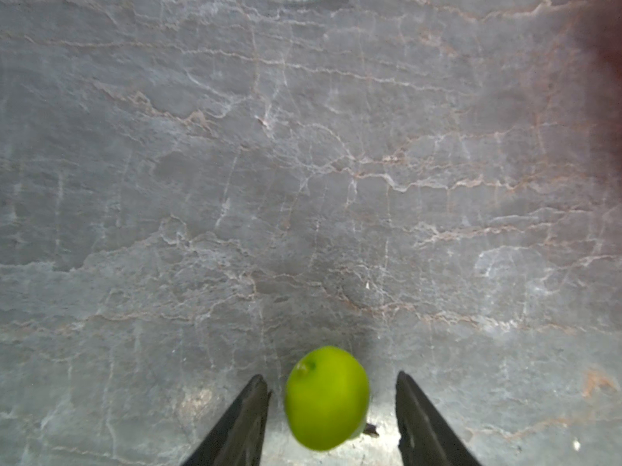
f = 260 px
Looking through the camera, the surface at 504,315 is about 114 mm away.
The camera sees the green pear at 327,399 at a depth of 84 mm.
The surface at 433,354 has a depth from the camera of 112 mm.
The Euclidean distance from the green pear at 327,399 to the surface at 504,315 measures 91 mm.
